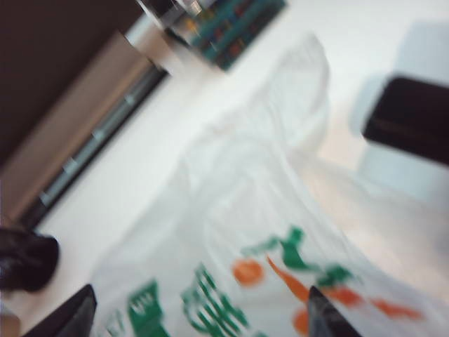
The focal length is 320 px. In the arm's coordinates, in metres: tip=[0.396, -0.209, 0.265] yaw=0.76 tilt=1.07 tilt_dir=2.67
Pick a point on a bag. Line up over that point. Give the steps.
Bag: pixel (225, 256)
Going straight down, the gripper lands at: (357, 323)
Gap right in the image ≈ -0.117 m
Gap up in the image ≈ 0.061 m
Image right, in the arm's axes = (cos(yaw), sin(yaw)) = (cos(0.76), sin(0.76)) = (0.725, 0.689)
Image up, in the arm's axes = (-sin(yaw), cos(yaw)) = (-0.689, 0.725)
Move = gap right × image right + gap up × image up = -0.117 × (0.725, 0.689) + 0.061 × (-0.689, 0.725) = (-0.127, -0.036) m
Goal = tip + move = (0.396, -0.209) + (-0.127, -0.036) = (0.269, -0.245) m
Distance to move = √((-0.127)² + (-0.036)²) = 0.132 m
Already lined up (within 0.02 m)? 0.132 ≥ 0.02, so no
